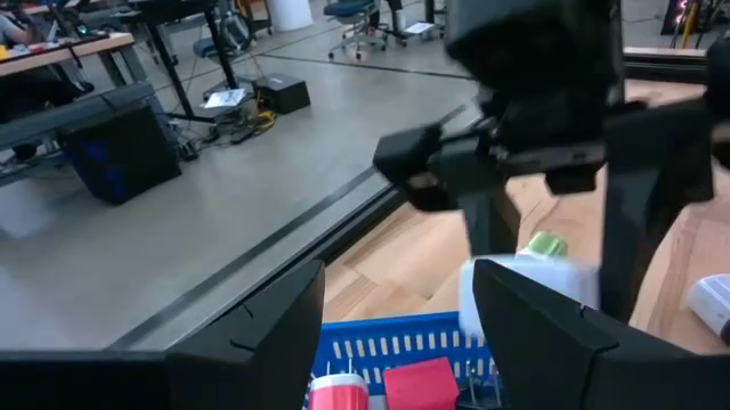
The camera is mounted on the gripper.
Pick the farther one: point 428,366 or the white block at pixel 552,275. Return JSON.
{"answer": "point 428,366"}
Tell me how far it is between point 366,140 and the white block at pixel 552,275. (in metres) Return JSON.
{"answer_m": 2.335}
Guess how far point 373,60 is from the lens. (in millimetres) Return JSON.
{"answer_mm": 3793}
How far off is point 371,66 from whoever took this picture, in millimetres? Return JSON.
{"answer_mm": 3659}
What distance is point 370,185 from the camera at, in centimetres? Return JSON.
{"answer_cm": 197.5}
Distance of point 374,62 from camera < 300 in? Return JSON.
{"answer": true}
